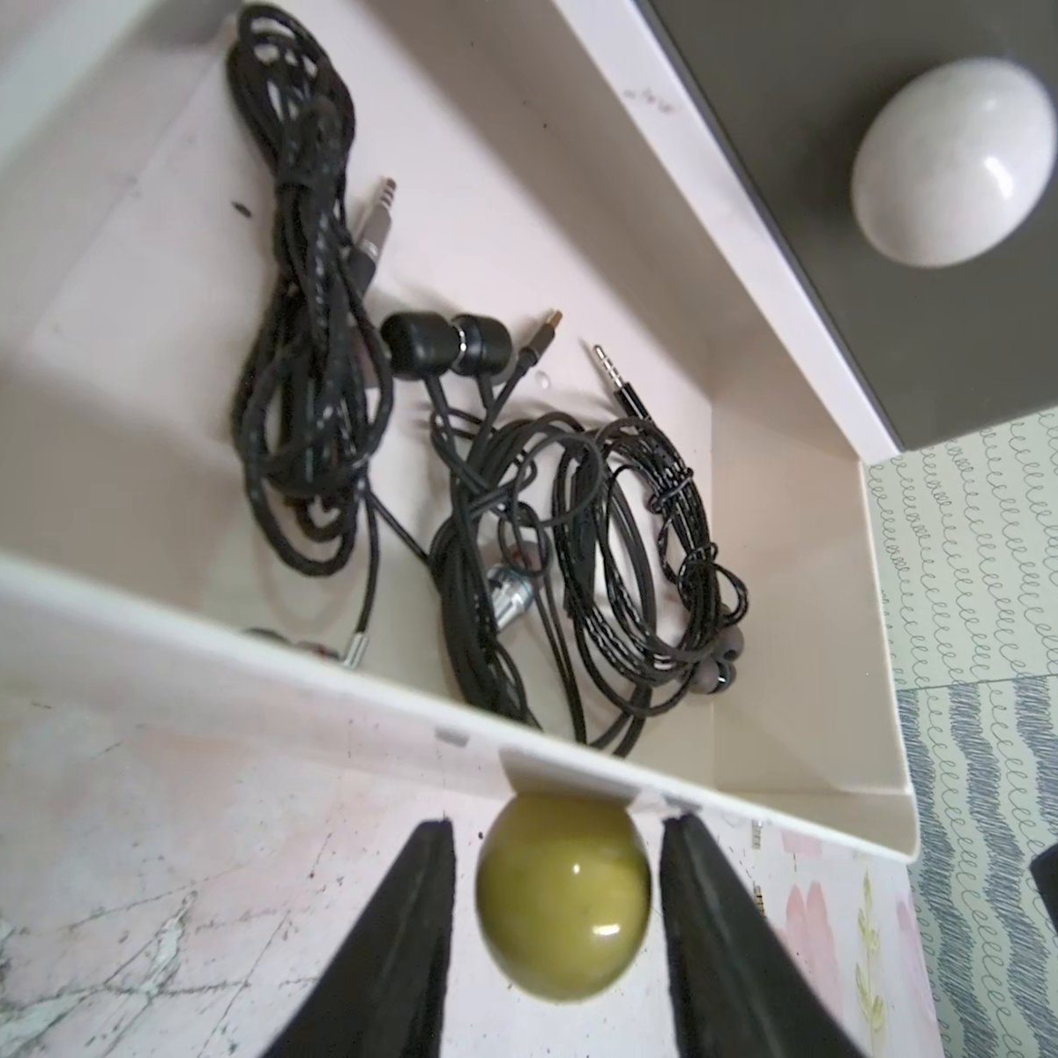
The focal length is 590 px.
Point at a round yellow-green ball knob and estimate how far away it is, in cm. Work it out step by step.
Position in the image: (561, 872)
Edges: (476, 897), (650, 897)
Size in pixels = 650 − 476 = 174 px
Actual size ≈ 2.6 cm
Distance = focal length × actual size / size in pixels = 590 × 2.6 / 174 = 8.8 cm
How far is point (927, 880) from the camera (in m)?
0.591
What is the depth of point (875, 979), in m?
0.426
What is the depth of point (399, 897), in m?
0.076
